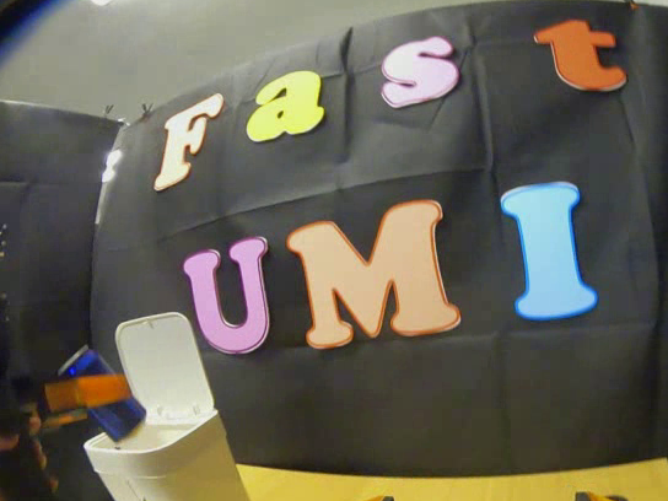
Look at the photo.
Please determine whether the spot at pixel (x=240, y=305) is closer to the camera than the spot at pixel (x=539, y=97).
Nope
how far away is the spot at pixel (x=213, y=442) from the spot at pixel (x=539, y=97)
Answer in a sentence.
They're about 92.9 cm apart.
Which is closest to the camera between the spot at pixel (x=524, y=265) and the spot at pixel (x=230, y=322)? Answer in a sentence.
The spot at pixel (x=524, y=265) sits closer.
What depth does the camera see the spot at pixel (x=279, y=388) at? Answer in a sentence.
That's 93.0 cm.
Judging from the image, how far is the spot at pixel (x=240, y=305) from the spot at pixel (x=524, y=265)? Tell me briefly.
Roughly 67.4 cm in a straight line.
